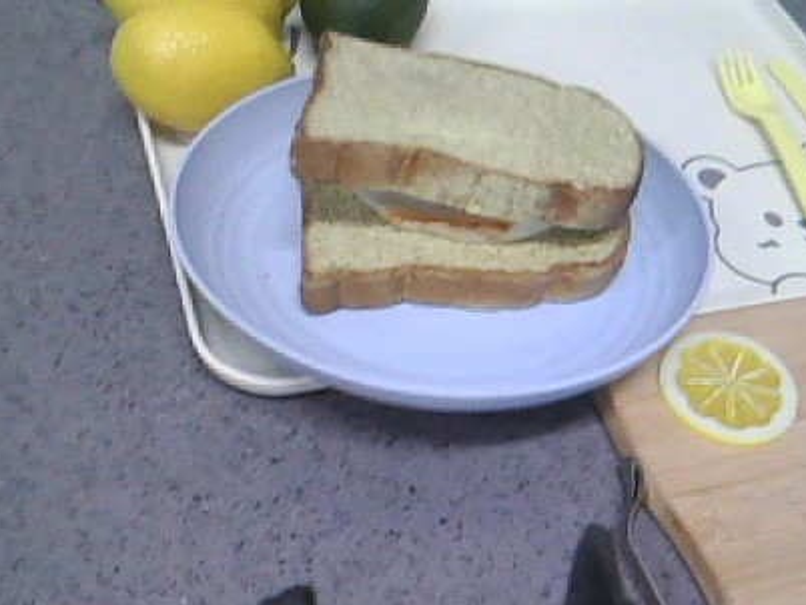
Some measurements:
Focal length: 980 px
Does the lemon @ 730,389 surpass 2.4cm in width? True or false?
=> True
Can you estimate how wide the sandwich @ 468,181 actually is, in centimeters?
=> 14.4cm
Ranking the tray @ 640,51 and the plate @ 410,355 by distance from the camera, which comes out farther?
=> The tray
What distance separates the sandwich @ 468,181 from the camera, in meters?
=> 0.371m
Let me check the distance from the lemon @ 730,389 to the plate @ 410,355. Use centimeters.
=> 13.0cm
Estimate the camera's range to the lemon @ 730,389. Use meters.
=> 0.397m
